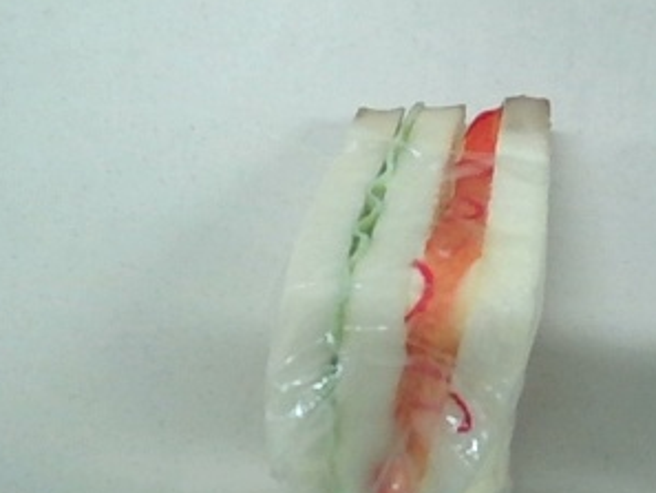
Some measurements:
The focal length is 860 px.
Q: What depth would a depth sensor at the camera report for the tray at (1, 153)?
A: 23.6 cm
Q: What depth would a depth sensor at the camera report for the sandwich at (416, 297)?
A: 14.5 cm
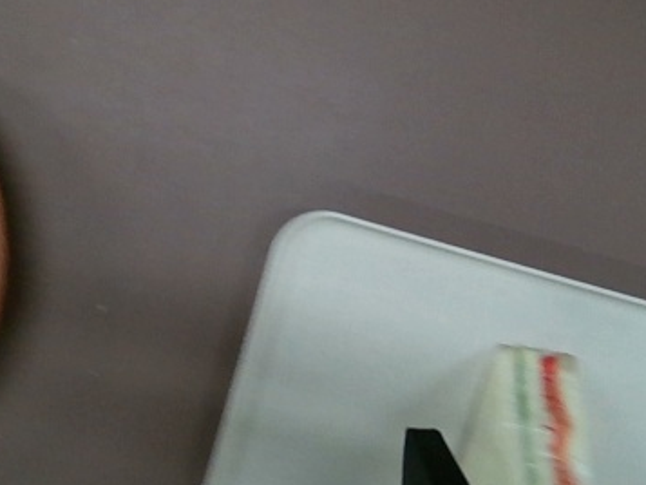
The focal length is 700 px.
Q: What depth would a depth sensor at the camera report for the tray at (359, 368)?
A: 45.5 cm
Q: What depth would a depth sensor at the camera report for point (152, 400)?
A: 44.9 cm
